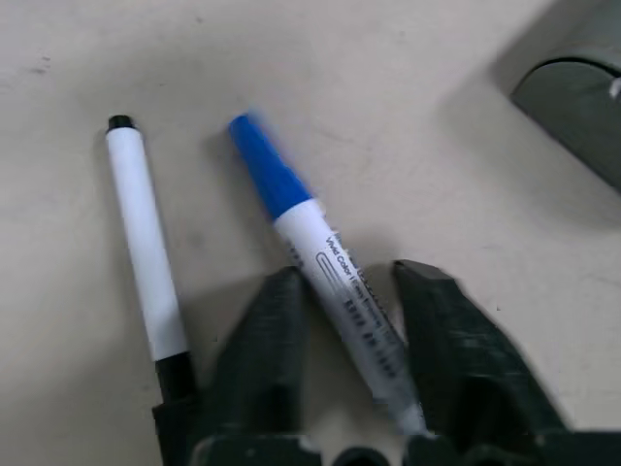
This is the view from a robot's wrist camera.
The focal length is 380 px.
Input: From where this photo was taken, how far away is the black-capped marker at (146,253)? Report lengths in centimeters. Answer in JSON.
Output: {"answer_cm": 10.3}
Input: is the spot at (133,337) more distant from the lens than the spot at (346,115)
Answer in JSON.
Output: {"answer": false}
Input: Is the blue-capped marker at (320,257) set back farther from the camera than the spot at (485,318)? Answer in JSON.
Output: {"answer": true}
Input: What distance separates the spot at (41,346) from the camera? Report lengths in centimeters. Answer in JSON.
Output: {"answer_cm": 10.1}
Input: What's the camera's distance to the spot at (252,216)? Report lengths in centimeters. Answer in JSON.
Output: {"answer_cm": 11.4}
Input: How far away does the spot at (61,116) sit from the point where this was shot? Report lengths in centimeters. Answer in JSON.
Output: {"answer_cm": 11.9}
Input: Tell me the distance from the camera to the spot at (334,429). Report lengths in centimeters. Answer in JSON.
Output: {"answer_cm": 10.3}
